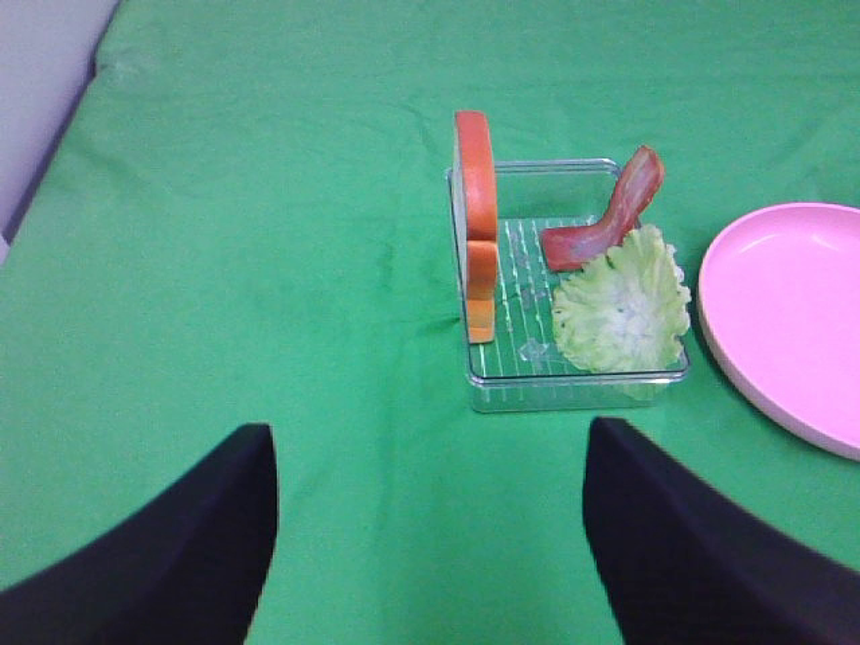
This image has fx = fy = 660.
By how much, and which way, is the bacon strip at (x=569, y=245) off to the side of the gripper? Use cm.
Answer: Right: 12 cm
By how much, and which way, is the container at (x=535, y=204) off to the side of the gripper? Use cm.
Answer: Right: 9 cm
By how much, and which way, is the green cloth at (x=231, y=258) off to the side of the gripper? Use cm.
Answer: Left: 14 cm
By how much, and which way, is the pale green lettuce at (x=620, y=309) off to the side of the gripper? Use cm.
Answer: Right: 14 cm
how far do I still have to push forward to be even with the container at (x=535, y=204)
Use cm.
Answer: 42 cm
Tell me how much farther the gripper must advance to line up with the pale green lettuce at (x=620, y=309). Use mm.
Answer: 325 mm
